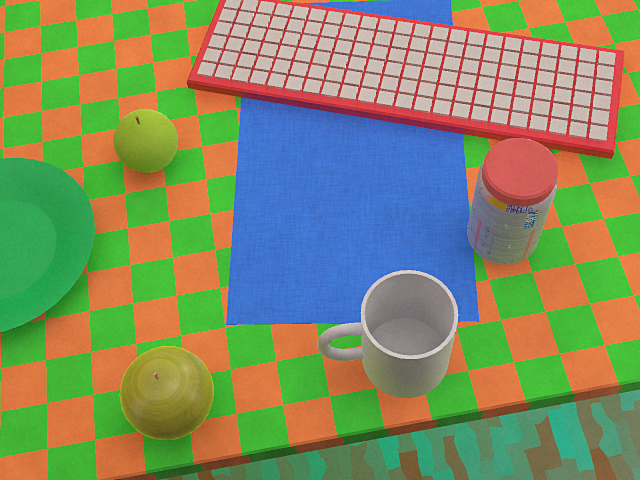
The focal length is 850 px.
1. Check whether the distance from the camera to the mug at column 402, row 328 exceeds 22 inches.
yes
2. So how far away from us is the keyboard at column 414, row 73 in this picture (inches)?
~34.2 inches
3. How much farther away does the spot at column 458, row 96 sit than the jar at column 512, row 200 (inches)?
~6.7 inches
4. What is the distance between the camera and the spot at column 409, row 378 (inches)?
~26.7 inches
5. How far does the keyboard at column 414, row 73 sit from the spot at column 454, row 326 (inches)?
~12.6 inches
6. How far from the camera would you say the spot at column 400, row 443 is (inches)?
~54.0 inches
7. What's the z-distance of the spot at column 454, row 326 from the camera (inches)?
~25.6 inches
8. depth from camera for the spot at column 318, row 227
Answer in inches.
~31.7 inches
